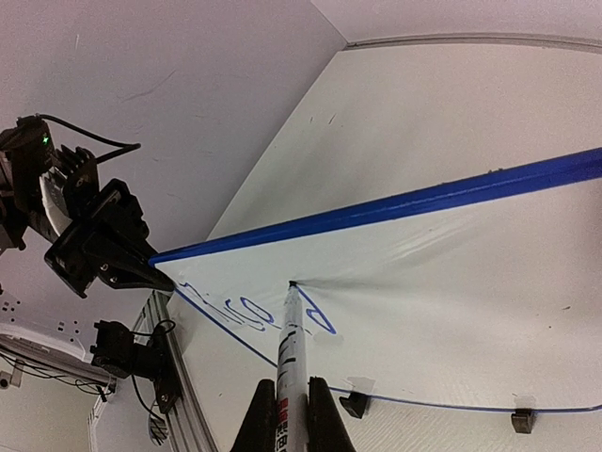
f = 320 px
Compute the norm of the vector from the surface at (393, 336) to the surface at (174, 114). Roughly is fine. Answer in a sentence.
The direct distance between the surface at (393, 336) and the surface at (174, 114) works out to 0.58 m.

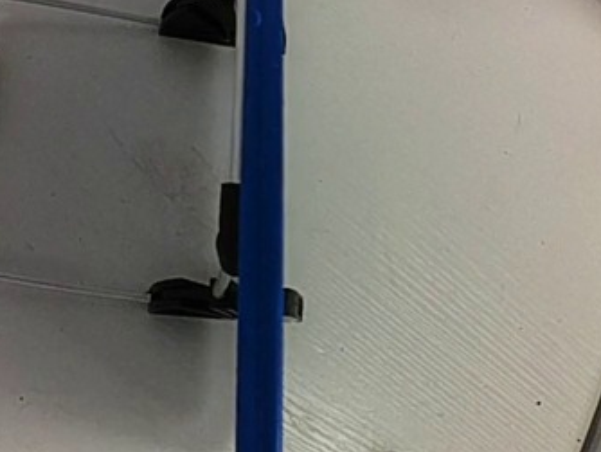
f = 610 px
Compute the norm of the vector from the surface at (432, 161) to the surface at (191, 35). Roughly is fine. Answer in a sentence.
The direct distance between the surface at (432, 161) and the surface at (191, 35) works out to 0.16 m.

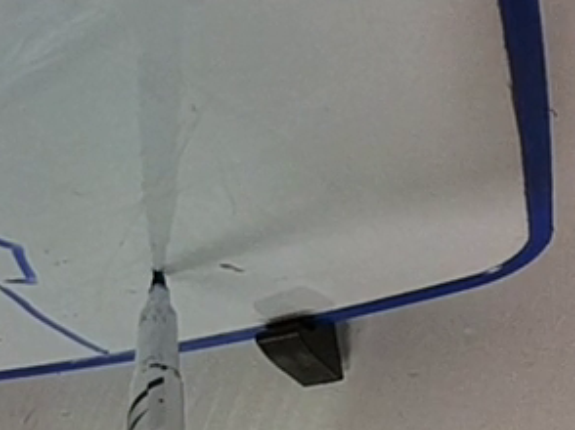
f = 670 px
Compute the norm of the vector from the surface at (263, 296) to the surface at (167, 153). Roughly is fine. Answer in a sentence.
The direct distance between the surface at (263, 296) and the surface at (167, 153) works out to 0.06 m.

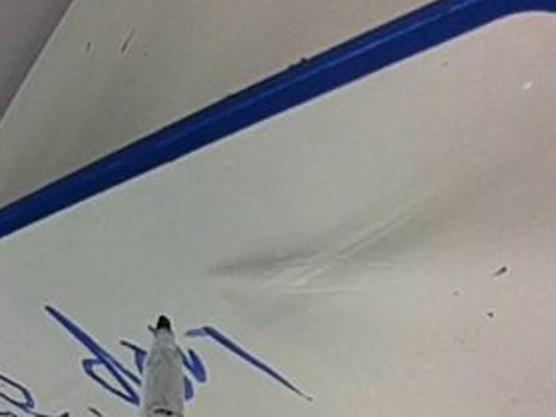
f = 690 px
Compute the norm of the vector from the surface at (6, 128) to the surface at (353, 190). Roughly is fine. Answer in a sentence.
The direct distance between the surface at (6, 128) and the surface at (353, 190) works out to 0.62 m.

